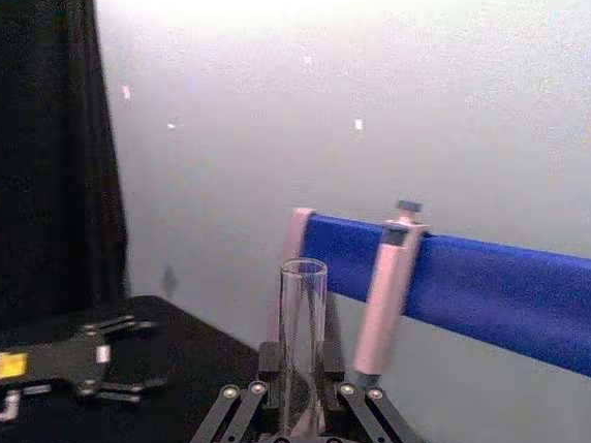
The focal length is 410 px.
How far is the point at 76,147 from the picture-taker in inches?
36.65

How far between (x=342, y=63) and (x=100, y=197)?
2.293 feet

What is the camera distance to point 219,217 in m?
0.711

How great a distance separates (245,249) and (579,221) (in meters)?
0.462

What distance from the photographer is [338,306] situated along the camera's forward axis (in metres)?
0.546

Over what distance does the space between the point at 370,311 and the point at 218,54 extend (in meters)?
0.509

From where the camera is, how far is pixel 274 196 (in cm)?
61.0

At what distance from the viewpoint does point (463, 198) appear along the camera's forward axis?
414 millimetres

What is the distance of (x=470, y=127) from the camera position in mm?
399

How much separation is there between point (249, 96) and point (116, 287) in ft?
2.115

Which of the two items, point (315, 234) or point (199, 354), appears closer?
point (315, 234)

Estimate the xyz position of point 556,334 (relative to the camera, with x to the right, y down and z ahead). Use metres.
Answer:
(0.161, 0.070, 0.255)

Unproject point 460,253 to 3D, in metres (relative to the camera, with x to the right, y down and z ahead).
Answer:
(0.122, 0.024, 0.305)

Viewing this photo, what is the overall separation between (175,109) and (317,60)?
35.5cm

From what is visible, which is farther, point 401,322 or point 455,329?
point 401,322

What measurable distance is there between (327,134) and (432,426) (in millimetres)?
371

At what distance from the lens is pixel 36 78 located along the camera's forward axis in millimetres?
867

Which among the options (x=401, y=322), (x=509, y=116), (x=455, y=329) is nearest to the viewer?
(x=455, y=329)

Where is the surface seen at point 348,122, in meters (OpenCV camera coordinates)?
(0.064, -0.120, 0.497)

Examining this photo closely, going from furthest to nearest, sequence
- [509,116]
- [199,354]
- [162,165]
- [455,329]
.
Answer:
[162,165] → [199,354] → [509,116] → [455,329]

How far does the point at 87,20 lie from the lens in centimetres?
91.3

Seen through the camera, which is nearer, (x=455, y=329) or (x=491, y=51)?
(x=455, y=329)

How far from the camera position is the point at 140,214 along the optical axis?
92.3 centimetres
